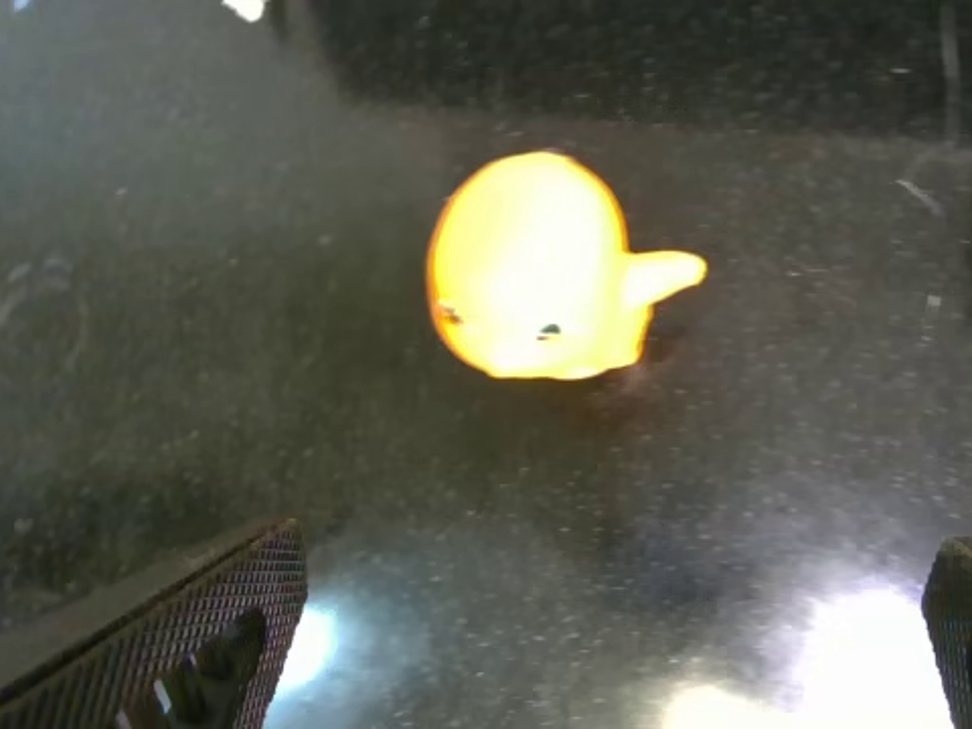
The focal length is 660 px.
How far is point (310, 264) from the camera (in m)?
0.34
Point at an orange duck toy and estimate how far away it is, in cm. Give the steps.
Pixel: (547, 268)
Edges: (474, 368), (611, 193)
Size in pixels = sqrt((611 - 474)**2 + (368 - 193)**2) = 222 px
True size ~ 6.8 cm
Distance = focal length * true size / size in pixels = 660 * 6.8 / 222 = 20.2 cm
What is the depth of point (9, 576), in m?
0.33
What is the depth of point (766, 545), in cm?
28.3
